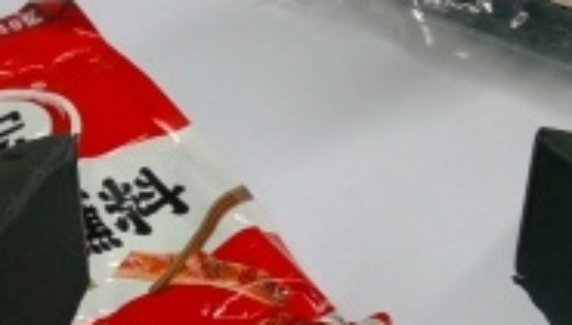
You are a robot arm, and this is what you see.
Compute the depth of the spot at (289, 7) in camera coordinates.
Answer: ~12.6 inches
Work out how far the spot at (301, 72) is from the camera's viewpoint.
Answer: ~11.3 inches
The spot at (289, 7) and the spot at (301, 72): distance?
Answer: ~1.9 inches
What's the depth to the spot at (298, 116)?
Answer: ~10.5 inches
distance camera the spot at (38, 252)
Answer: ~3.4 inches
What's the depth to the spot at (375, 38)?
Answer: ~12.2 inches
Find the real distance, not the image one, between the spot at (103, 4) and the spot at (508, 261).
Answer: ~8.1 inches
Estimate the true distance between the spot at (38, 252) and the spot at (375, 38).
Answer: ~9.5 inches
